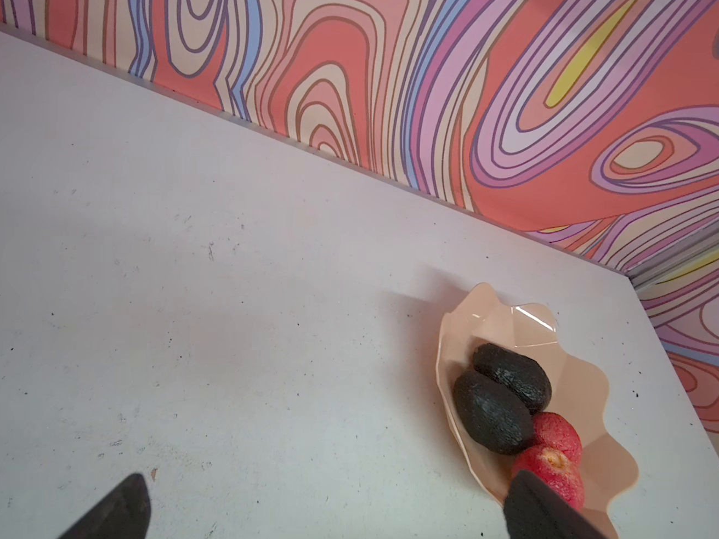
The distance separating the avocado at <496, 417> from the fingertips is 321 millimetres.
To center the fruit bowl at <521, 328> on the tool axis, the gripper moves 250 millimetres to the right and 161 millimetres down.
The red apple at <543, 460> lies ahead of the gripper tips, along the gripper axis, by 170 millimetres.
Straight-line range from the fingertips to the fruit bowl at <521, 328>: 440 millimetres.
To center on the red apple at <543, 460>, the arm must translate right.
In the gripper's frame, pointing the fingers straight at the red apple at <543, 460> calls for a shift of 202 millimetres to the right and 195 millimetres down.
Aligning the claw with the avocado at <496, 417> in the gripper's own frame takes 170 millimetres to the right and 180 millimetres down.
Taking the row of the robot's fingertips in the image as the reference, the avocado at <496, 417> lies above it.
